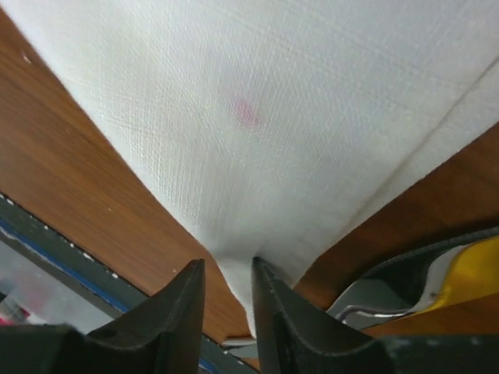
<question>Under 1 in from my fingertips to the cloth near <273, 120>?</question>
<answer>No</answer>
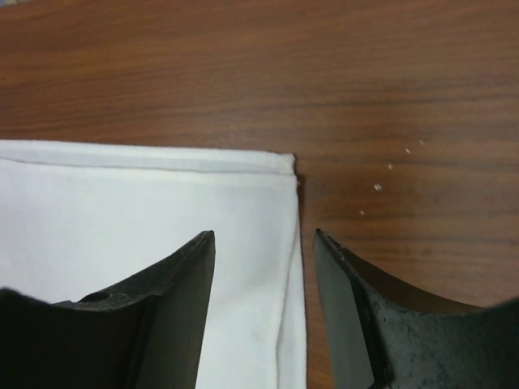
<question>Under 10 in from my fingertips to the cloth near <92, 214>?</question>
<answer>Yes</answer>
